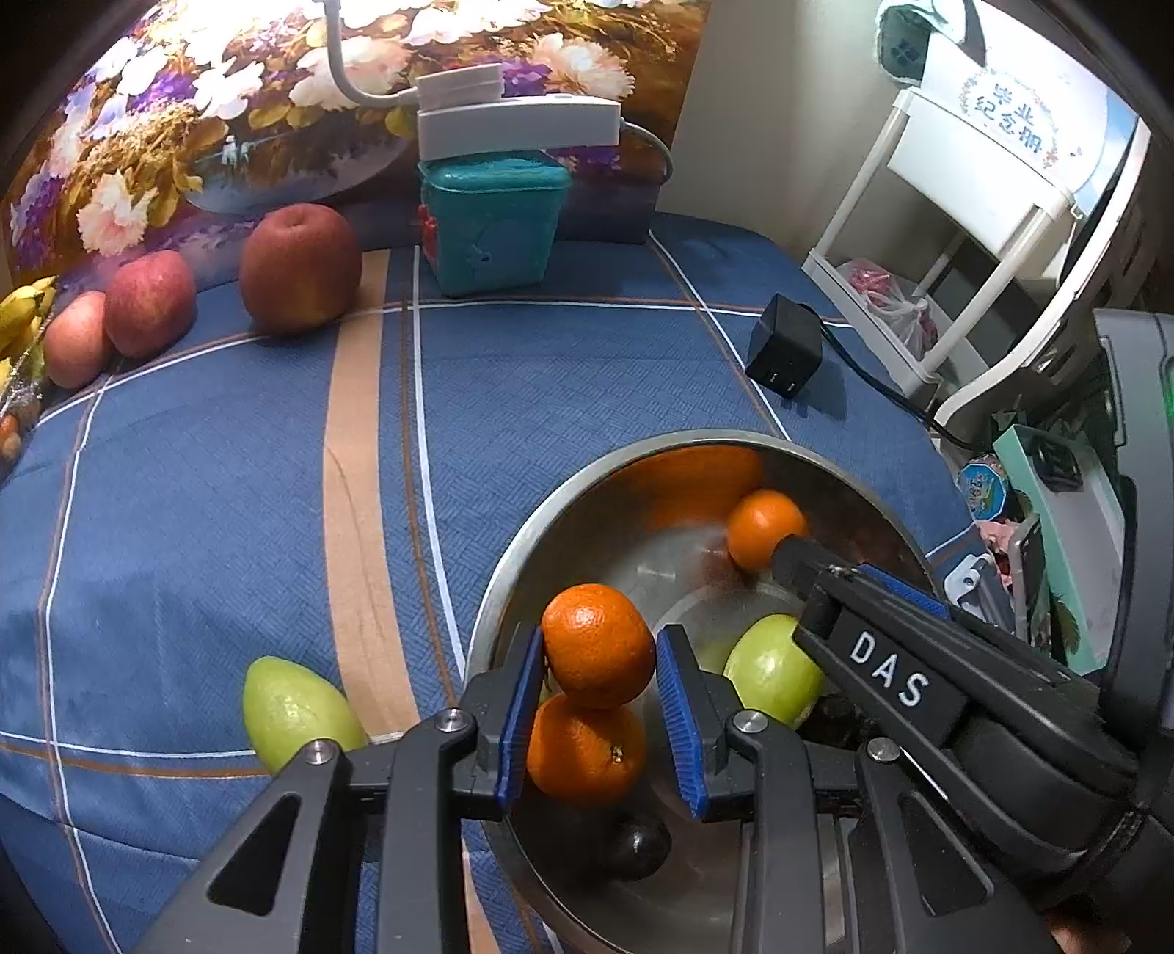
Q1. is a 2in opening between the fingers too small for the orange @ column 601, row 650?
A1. No.

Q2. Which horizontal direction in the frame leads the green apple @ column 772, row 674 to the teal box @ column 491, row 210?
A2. Left.

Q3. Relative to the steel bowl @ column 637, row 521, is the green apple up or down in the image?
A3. Down.

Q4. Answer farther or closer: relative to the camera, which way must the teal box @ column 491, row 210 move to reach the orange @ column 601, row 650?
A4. Closer.

